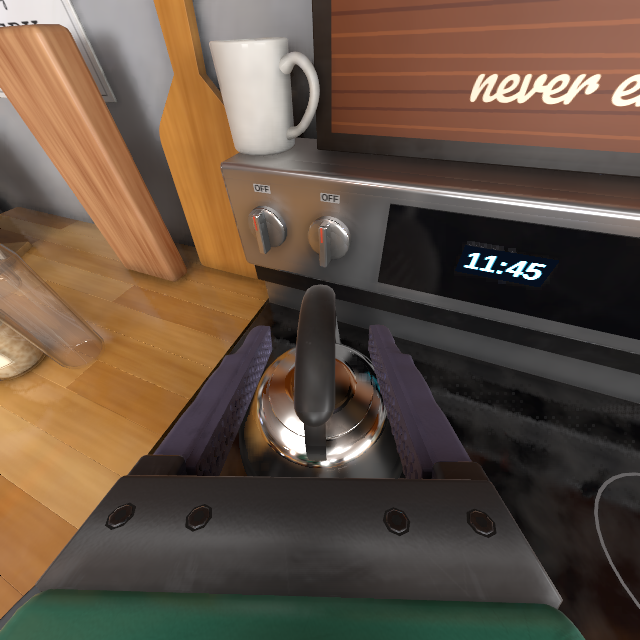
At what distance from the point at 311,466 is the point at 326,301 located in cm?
13.8

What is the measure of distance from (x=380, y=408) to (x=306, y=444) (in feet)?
0.300

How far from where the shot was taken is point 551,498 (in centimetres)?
29.2

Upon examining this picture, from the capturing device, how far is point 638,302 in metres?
0.244

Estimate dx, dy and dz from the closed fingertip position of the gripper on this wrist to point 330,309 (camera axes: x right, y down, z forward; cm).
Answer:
(0.8, -1.8, 2.2)

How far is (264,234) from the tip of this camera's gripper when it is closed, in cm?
21.4

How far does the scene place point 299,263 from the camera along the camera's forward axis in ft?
1.224

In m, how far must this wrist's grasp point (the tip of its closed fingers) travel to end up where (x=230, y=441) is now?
0.084

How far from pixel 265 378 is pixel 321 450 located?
107 millimetres

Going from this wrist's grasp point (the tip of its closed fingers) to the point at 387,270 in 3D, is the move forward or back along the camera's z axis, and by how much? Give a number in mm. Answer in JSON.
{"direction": "forward", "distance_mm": 156}

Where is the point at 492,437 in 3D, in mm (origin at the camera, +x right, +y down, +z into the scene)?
(217, 148, 337)

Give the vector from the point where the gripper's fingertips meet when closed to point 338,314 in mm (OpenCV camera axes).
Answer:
(33, -21, 302)

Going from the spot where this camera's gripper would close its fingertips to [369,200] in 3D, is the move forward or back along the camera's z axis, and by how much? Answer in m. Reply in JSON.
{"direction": "forward", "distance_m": 0.107}

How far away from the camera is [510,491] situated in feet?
0.977

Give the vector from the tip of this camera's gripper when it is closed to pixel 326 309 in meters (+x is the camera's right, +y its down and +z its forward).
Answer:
(0.005, -0.018, 0.019)

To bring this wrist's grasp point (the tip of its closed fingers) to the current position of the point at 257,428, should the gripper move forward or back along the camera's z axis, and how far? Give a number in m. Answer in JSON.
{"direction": "forward", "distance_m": 0.079}

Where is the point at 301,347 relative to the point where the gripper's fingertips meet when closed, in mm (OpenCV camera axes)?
(-12, 7, 3)

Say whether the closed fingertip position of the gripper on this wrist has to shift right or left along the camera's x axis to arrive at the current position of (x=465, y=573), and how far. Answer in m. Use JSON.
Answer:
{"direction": "right", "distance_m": 0.023}

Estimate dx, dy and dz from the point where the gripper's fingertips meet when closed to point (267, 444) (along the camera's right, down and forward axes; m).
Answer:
(-0.046, 0.099, 0.068)

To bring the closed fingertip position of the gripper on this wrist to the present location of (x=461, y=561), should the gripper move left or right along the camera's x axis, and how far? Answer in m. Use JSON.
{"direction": "right", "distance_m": 0.023}
